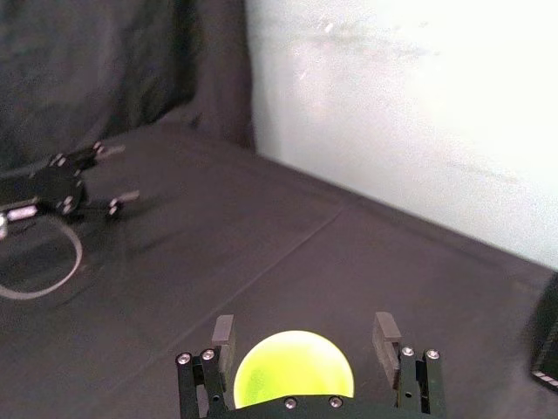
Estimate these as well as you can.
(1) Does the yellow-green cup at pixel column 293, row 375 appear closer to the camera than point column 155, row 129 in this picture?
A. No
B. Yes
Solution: B. Yes
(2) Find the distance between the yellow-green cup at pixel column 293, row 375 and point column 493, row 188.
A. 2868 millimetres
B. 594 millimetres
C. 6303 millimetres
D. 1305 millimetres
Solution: B. 594 millimetres
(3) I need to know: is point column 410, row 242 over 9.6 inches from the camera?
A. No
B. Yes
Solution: B. Yes
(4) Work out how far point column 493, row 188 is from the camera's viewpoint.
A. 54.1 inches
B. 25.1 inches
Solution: B. 25.1 inches
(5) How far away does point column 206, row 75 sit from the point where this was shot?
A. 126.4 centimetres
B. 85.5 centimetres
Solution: B. 85.5 centimetres
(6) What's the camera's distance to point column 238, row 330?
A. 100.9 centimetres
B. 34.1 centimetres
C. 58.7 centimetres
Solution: B. 34.1 centimetres
